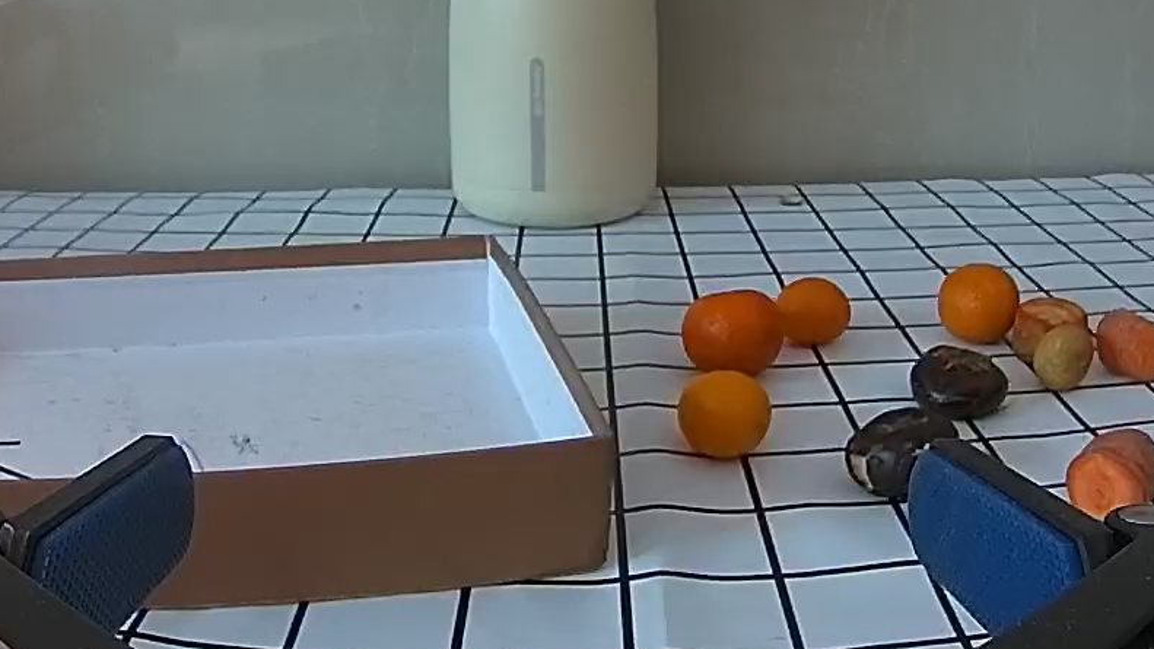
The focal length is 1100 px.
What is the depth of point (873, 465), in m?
0.351
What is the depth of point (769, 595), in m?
0.307
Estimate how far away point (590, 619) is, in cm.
29.8
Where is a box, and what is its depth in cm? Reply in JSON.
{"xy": [381, 417], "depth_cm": 42.2}
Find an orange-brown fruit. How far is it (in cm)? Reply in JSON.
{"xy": [738, 325], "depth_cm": 44.6}
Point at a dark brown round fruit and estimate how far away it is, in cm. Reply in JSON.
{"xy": [965, 385], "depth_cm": 40.8}
